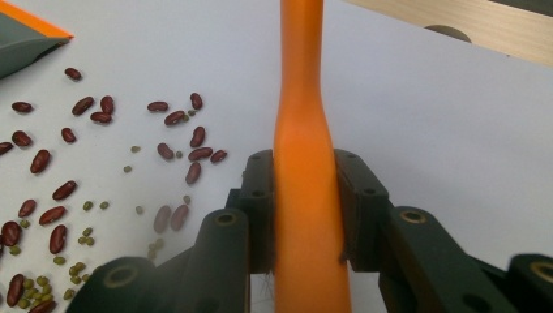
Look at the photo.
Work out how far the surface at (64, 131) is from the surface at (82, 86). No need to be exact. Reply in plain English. Roughly 5 cm in a straight line.
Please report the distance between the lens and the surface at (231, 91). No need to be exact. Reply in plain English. The depth is 21 cm.
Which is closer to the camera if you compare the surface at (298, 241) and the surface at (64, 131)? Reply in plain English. The surface at (298, 241), it seems.
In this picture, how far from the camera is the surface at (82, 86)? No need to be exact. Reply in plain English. 22 cm from the camera.
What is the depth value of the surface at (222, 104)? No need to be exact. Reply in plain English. Its depth is about 21 cm.
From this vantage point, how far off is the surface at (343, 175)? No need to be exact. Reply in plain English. 9 cm.
